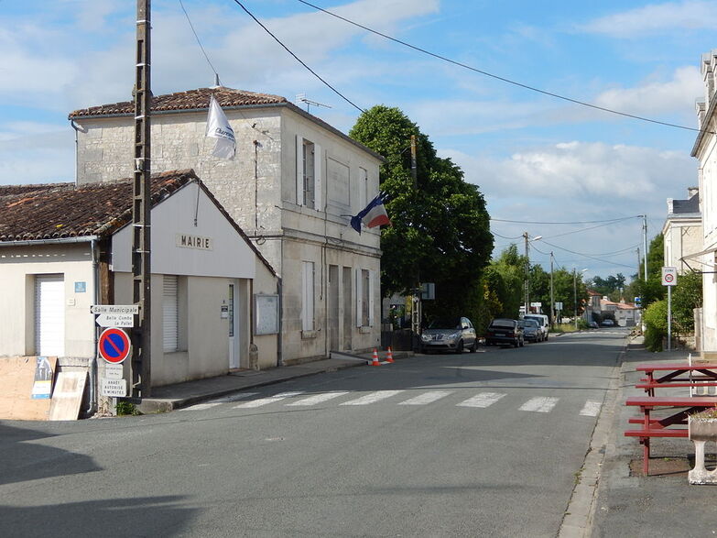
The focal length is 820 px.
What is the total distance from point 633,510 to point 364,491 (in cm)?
245

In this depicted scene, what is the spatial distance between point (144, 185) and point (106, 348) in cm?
311

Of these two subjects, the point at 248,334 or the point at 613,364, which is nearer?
the point at 248,334

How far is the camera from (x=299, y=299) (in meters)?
25.5

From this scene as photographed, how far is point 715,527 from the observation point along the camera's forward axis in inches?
254

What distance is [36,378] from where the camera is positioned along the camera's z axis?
15.4 metres

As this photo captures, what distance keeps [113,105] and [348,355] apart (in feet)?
36.9

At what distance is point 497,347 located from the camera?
144ft

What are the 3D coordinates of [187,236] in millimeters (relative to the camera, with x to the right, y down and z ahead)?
(-3868, -724, 18484)

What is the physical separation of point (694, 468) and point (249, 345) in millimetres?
15340

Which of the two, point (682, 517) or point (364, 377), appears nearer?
point (682, 517)

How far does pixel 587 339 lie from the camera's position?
57.3 metres

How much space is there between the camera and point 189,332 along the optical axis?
18.4 meters

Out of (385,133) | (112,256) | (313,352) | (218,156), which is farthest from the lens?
(385,133)

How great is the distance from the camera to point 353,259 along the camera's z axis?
1212 inches

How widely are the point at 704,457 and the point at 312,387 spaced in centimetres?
1091

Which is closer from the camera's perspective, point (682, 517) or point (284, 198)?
point (682, 517)

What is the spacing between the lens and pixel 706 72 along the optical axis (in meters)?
26.1

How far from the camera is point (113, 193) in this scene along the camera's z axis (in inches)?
712

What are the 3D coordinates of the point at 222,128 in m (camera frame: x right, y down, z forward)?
(-3.00, -3.10, 18.11)

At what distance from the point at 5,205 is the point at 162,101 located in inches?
317

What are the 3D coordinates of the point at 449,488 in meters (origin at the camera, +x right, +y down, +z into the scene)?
(0.90, 2.17, 8.09)

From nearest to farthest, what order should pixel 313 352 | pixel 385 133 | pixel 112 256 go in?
1. pixel 112 256
2. pixel 313 352
3. pixel 385 133
